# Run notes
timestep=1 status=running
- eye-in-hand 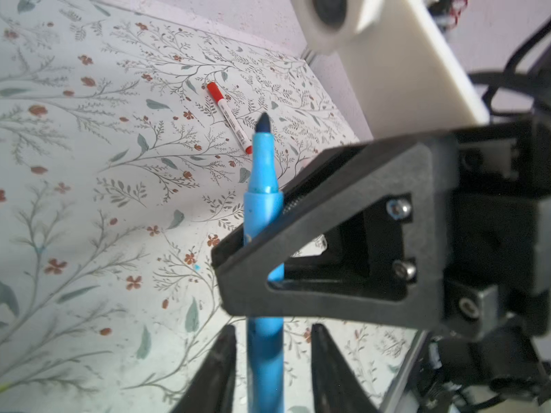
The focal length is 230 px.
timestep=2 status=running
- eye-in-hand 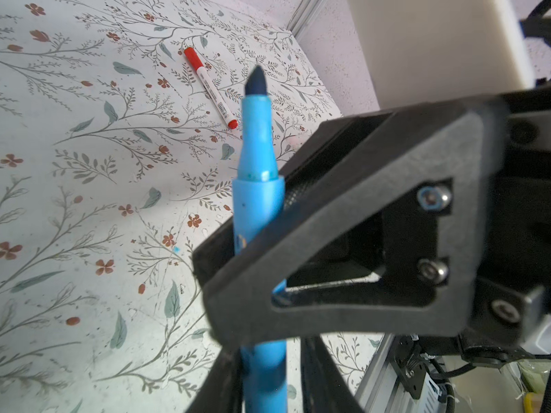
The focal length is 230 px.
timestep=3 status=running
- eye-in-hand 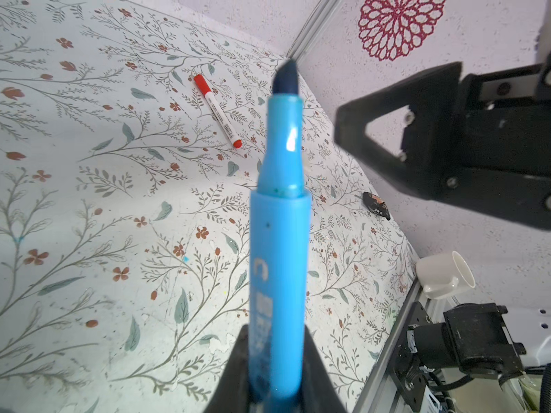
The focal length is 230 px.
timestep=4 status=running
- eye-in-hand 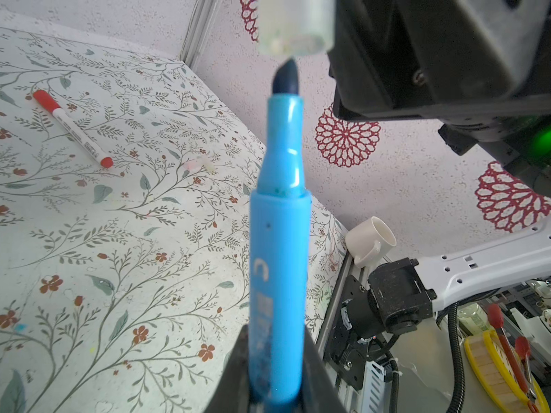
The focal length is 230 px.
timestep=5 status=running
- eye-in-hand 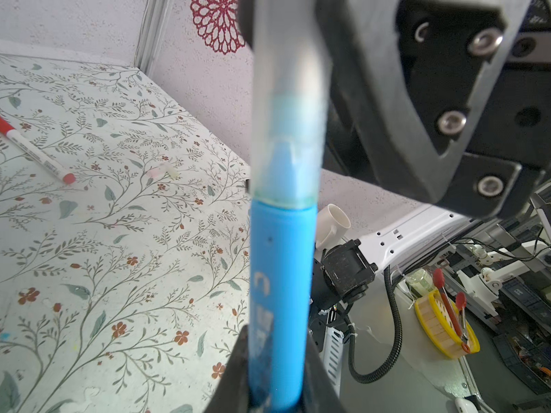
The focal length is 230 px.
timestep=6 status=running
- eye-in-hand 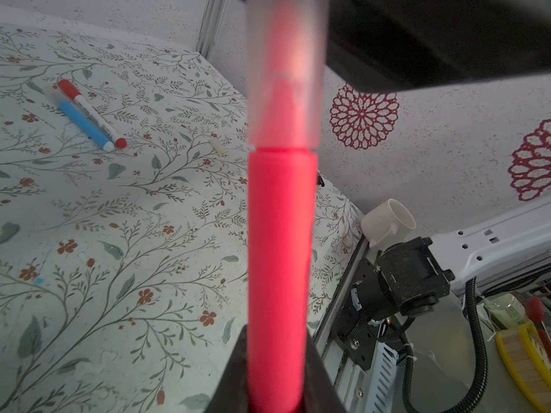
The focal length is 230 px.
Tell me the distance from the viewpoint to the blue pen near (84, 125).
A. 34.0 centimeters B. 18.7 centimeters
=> A. 34.0 centimeters
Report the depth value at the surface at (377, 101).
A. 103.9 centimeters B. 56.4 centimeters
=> B. 56.4 centimeters
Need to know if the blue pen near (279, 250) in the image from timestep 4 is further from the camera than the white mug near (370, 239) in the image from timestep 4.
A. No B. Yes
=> A. No
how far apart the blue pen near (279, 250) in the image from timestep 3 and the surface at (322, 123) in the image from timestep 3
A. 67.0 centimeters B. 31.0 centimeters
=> A. 67.0 centimeters
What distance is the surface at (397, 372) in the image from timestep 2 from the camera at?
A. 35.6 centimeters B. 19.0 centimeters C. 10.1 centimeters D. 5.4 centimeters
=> A. 35.6 centimeters
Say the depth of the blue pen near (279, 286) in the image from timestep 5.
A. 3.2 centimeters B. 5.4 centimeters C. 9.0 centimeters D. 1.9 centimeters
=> B. 5.4 centimeters
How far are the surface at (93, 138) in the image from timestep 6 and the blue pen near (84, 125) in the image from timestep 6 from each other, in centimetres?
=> 2.3 centimeters
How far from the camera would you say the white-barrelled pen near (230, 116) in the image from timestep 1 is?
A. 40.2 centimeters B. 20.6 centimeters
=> A. 40.2 centimeters
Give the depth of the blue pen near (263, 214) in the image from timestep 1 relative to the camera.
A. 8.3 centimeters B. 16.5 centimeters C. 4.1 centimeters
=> A. 8.3 centimeters
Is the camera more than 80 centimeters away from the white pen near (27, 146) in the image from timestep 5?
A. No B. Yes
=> A. No
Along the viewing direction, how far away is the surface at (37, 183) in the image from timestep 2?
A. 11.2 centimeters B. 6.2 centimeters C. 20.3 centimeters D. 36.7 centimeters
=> C. 20.3 centimeters
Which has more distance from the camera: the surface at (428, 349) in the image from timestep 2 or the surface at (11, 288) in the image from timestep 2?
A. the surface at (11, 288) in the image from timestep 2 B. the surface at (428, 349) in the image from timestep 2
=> B. the surface at (428, 349) in the image from timestep 2
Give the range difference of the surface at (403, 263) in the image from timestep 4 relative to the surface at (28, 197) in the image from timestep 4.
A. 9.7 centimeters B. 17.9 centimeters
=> A. 9.7 centimeters
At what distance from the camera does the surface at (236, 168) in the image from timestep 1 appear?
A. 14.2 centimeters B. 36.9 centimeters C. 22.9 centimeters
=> B. 36.9 centimeters
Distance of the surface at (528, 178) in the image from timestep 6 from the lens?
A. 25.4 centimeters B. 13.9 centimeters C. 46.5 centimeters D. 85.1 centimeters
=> C. 46.5 centimeters
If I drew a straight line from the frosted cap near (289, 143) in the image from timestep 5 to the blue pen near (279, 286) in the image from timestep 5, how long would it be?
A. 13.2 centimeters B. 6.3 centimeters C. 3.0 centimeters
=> C. 3.0 centimeters
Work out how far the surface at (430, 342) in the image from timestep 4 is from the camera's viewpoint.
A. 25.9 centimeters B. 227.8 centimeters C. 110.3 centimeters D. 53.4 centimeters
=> D. 53.4 centimeters
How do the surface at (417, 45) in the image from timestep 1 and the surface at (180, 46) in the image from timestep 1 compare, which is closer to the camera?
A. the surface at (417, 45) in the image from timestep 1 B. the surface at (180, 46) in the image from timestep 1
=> A. the surface at (417, 45) in the image from timestep 1
